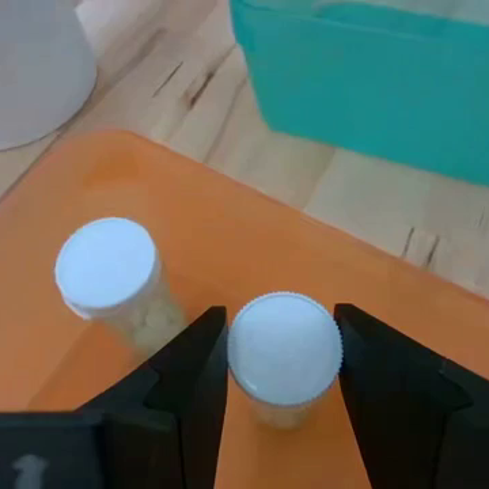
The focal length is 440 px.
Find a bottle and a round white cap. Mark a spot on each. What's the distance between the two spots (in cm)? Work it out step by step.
Bottle: pixel (113, 285), depth ≈ 11.0 cm
Round white cap: pixel (284, 334), depth ≈ 9.6 cm
Offset across the image ≈ 4.2 cm
Depth offset = 11.0 − 9.6 = 1.4 cm
Straight-line distance = √(offset across the image² + depth offset²) = √(4.2² + 1.4²) = 4.4 cm
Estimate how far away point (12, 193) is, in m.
0.21
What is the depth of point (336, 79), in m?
0.17
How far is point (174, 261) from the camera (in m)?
0.18
